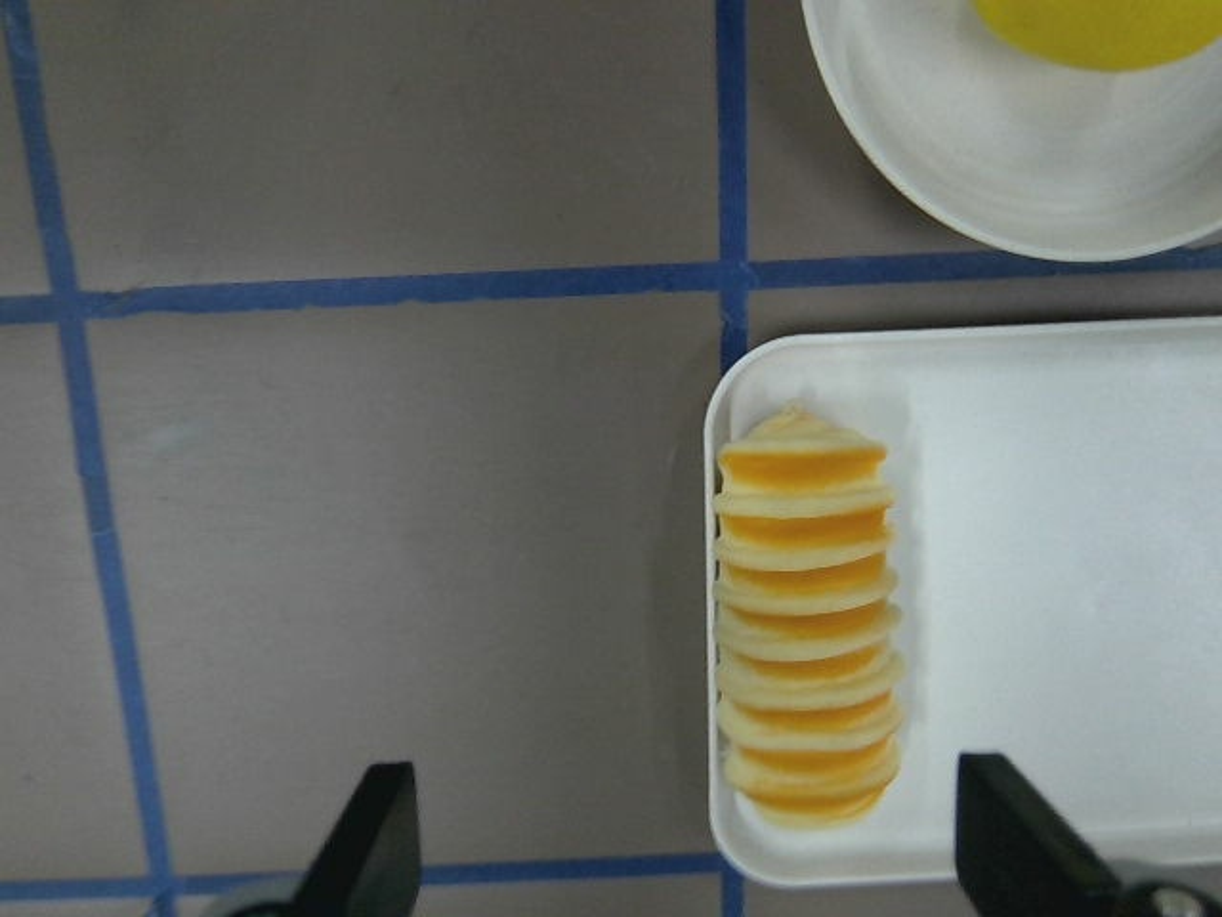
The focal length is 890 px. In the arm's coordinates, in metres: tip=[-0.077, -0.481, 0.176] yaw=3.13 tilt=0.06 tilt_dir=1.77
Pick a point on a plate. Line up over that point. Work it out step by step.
Plate: pixel (1054, 467)
Spot straight below the gripper: (640, 530)
Offset right in the picture ≈ 0.155 m
Offset up in the picture ≈ 0.021 m
Picture right, in the arm's axes = (cos(yaw), sin(yaw)) = (cos(3.13), sin(3.13)) = (-1.000, 0.012)
Picture up, in the arm's axes = (-sin(yaw), cos(yaw)) = (-0.012, -1.000)
Move = offset right · picture right + offset up · picture up = 0.155 · (-1.000, 0.012) + 0.021 · (-0.012, -1.000) = (-0.155, -0.019) m
Target = tip + move = (-0.077, -0.481) + (-0.155, -0.019) = (-0.232, -0.500) m
Distance to move = √((-0.155)² + (-0.019)²) = 0.156 m
Lined up before the move (within 0.02 m)? 0.156 ≥ 0.02, so no
